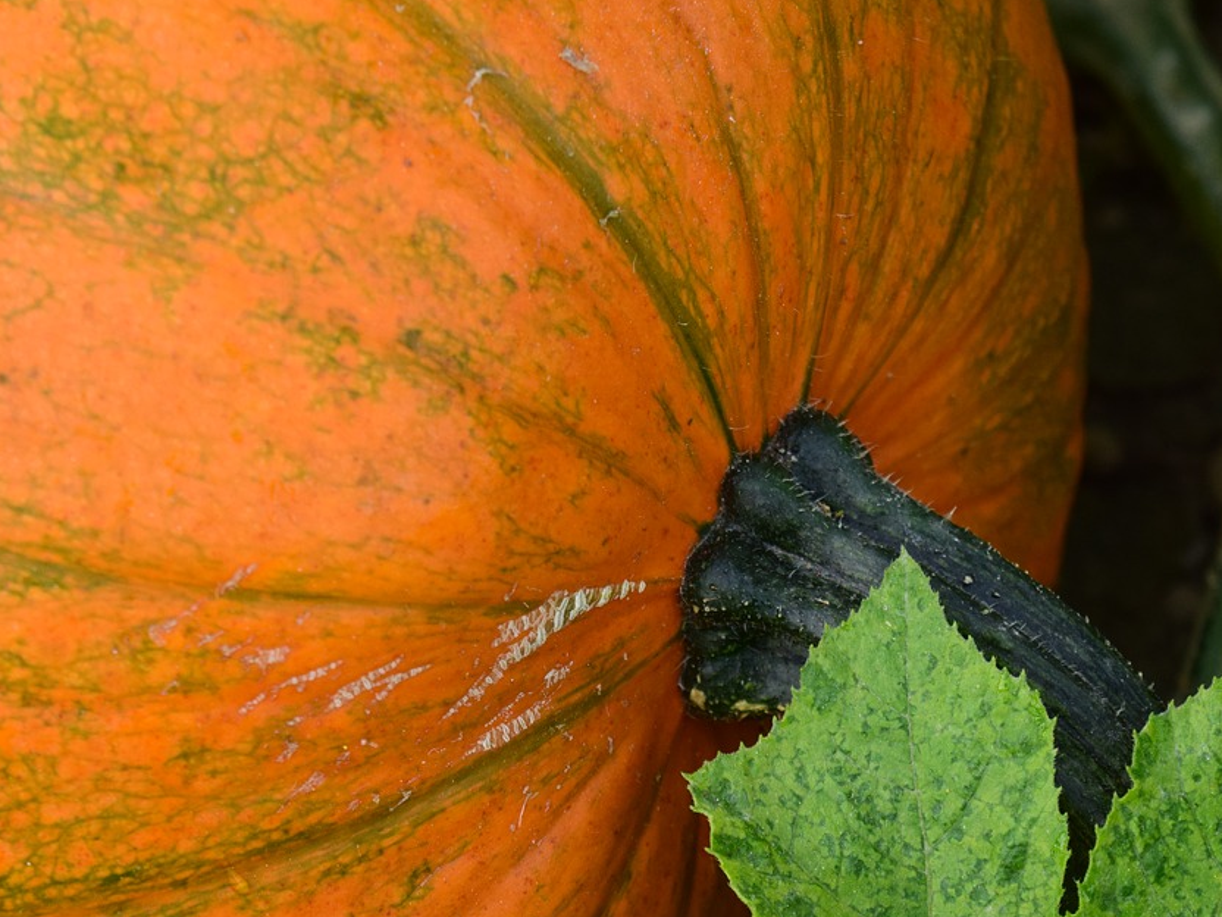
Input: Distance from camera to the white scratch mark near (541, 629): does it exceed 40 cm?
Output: Yep
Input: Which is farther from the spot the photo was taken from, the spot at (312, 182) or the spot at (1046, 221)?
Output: The spot at (1046, 221) lies farther out.
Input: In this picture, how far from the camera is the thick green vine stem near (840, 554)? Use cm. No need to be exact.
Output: Estimated at 56 cm.
